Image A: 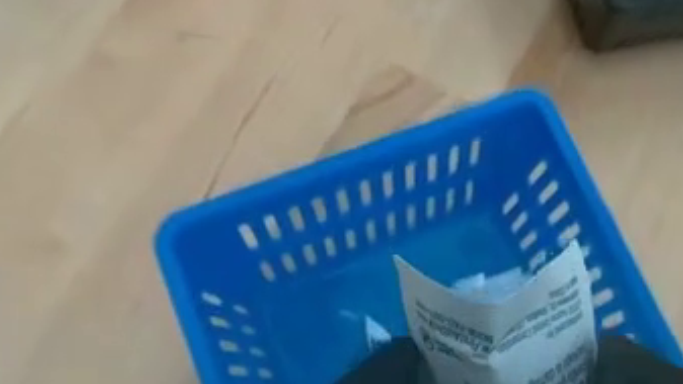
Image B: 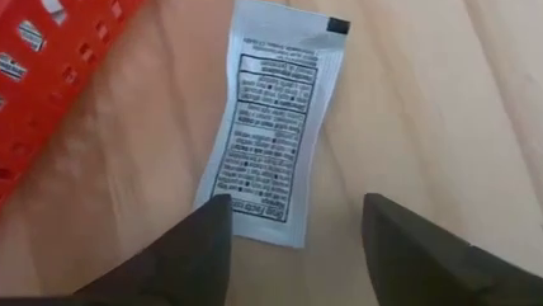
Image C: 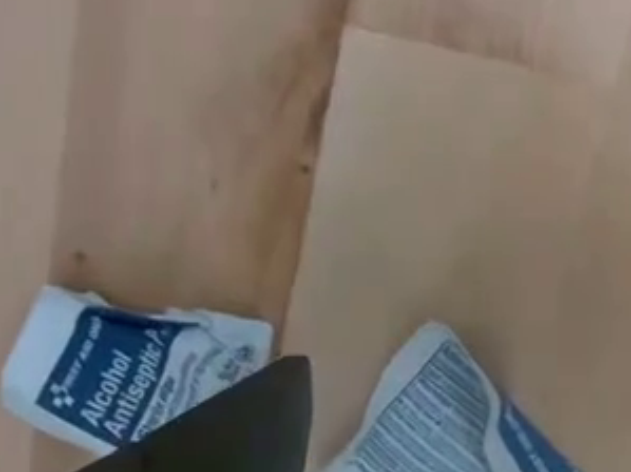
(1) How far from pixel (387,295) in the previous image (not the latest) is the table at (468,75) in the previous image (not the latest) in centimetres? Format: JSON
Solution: {"estimate_cm": 7.2}
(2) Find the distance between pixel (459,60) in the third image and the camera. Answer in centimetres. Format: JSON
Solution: {"estimate_cm": 11.3}
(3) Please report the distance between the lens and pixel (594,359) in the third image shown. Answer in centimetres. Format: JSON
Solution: {"estimate_cm": 11.6}
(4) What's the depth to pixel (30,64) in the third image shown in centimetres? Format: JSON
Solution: {"estimate_cm": 13.8}
